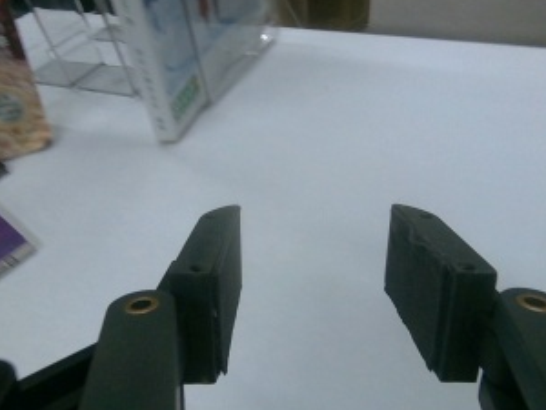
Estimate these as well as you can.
pixel (161, 161) further from lens than pixel (6, 332)

Yes.

Pixel (353, 276) is how far from the camera?

About 20.2 cm.

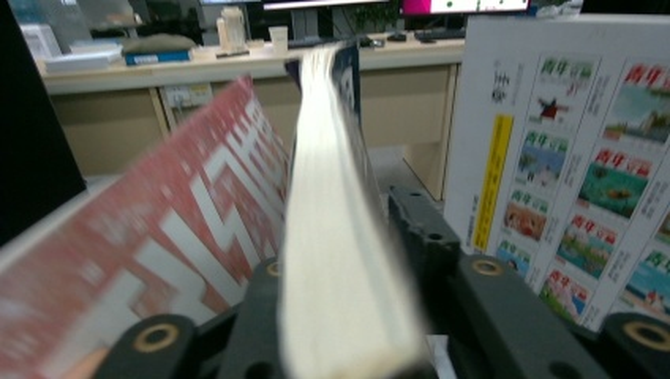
pixel (340, 22) further from lens than pixel (651, 142)

Yes.

Pixel (182, 48) is how far from the camera?

About 135.4 cm.

